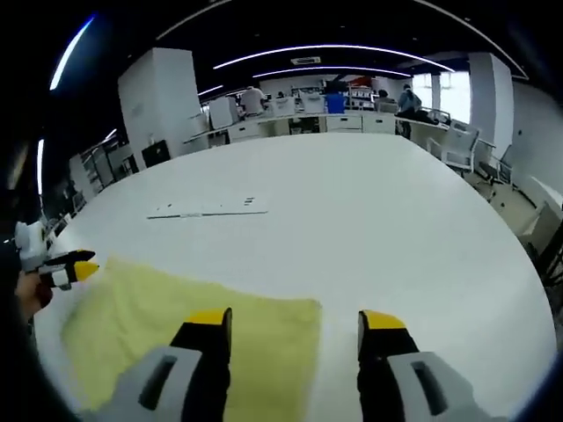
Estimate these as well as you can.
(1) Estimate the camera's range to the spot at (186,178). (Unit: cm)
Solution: 48.6 cm.
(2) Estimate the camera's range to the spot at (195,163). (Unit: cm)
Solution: 62.8 cm.
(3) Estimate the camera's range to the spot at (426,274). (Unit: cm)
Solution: 14.7 cm.
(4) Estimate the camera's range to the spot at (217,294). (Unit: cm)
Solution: 16.0 cm.
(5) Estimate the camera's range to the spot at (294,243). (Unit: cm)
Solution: 21.2 cm.
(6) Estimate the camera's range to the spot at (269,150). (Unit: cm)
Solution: 57.4 cm.
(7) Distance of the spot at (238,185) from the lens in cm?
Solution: 37.3 cm.
